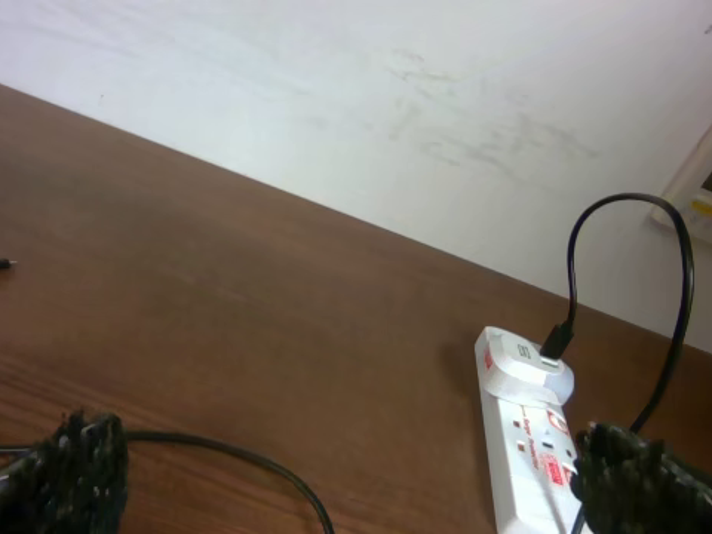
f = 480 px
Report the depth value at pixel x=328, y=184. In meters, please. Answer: 0.614 m, roughly.
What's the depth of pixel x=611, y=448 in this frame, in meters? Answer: I'd say 0.085 m.
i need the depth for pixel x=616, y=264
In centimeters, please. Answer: Roughly 61.8 cm.
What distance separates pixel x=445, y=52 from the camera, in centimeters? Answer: 52.7 cm or so.
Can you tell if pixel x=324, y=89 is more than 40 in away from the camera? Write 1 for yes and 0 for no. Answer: 0
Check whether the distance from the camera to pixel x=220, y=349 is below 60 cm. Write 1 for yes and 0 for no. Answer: 1
